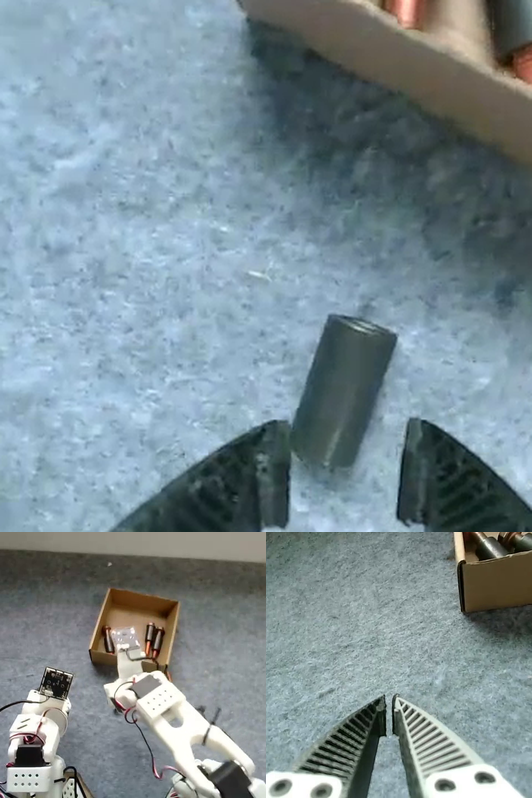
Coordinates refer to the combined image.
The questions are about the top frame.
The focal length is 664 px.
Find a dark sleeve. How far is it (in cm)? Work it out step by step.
Pixel: (342, 390)
Opposite edges: (316, 466), (365, 321)
Span in the image = sqrt((365 - 316)^2 + (466 - 321)^2) = 153 px
Physical span ≈ 3.7 cm
Depth = focal length * physical span / span in the image = 664 * 3.7 / 153 = 16.1 cm
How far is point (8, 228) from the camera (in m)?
0.183
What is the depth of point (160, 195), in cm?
17.7
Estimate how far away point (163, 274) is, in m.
0.177
